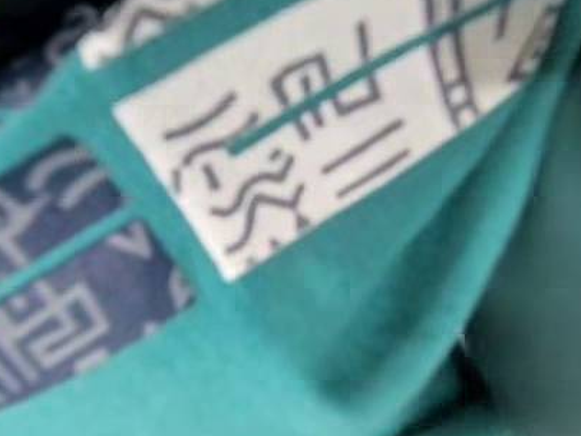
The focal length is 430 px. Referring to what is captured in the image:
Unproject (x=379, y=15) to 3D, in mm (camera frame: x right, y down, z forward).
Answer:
(11, -24, 52)

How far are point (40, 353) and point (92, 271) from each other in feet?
0.043

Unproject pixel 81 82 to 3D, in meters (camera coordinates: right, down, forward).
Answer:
(-0.026, -0.017, 0.050)

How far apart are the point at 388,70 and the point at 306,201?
19mm

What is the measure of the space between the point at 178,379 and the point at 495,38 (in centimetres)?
6.0

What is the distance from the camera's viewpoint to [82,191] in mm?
54

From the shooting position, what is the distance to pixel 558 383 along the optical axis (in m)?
0.074

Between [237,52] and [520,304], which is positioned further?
[520,304]

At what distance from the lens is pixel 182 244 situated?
0.185 feet

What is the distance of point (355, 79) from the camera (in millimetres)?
54

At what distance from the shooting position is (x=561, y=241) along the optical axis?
6.8 cm

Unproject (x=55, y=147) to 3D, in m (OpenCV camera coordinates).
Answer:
(-0.030, -0.009, 0.053)

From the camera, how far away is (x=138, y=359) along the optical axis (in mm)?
57

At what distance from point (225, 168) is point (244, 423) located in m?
0.036

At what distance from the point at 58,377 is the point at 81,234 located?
0.79 inches

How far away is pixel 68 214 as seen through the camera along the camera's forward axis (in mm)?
54

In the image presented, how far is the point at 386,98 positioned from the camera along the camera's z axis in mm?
55

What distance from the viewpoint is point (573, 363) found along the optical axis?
71 mm
